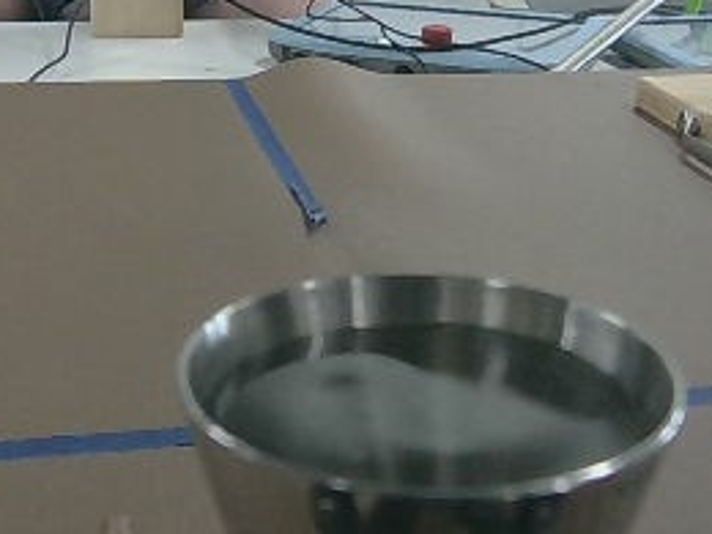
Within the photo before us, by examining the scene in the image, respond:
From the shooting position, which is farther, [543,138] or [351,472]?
[543,138]

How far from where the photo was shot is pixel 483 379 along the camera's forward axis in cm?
19.2

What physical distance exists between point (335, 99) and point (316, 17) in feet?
1.96

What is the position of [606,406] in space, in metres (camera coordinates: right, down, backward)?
(0.035, 0.019, -0.184)

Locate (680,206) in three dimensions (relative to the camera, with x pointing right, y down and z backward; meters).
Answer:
(0.139, -0.026, -0.550)

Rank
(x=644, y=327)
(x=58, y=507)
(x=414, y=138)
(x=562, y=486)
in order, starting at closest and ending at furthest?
1. (x=562, y=486)
2. (x=58, y=507)
3. (x=644, y=327)
4. (x=414, y=138)

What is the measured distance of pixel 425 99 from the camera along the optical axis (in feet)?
2.30

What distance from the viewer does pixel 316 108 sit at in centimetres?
67.4

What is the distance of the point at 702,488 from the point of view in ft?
1.12

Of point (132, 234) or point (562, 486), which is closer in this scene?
point (562, 486)

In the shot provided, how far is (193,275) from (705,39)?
91.8cm

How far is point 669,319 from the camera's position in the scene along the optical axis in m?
0.44

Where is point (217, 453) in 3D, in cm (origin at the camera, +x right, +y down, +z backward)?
(-1.7, 2.3, -15.8)

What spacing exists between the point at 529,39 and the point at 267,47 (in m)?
0.26

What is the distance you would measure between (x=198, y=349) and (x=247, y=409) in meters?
0.01

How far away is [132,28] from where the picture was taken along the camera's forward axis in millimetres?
1291

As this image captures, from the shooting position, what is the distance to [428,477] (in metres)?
0.17

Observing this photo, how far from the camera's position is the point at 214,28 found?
1352 millimetres

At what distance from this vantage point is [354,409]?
0.18 meters

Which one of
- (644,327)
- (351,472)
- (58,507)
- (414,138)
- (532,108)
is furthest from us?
(532,108)

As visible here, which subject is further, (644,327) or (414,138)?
(414,138)

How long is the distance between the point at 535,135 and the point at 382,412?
0.47m

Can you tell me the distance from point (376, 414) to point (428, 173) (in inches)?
15.75
